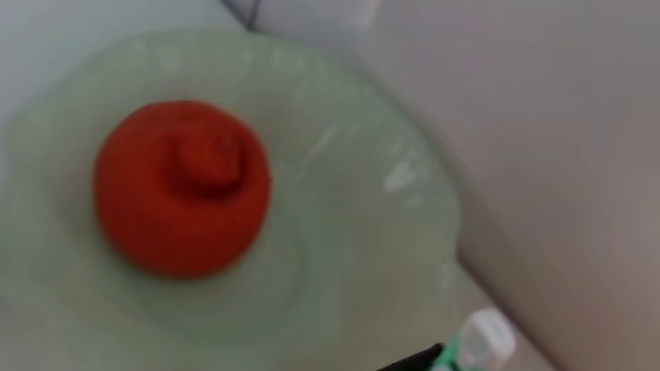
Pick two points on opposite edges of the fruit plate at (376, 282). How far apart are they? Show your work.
Actual size ≈ 21.8 cm
Edges: (1, 206), (457, 206)
Apparent size = 457 - 1 = 456 px
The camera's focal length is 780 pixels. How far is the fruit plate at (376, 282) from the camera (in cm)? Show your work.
Distance from the camera = focal length * actual size / apparent size = 780 * 21.8 / 456 = 37.3 cm
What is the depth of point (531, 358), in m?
0.395
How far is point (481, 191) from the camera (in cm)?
41.2
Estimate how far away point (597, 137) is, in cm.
34.8
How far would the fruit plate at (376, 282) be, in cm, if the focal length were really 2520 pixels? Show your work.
Distance from the camera = focal length * actual size / apparent size = 2520 * 21.8 / 456 = 120.5 cm
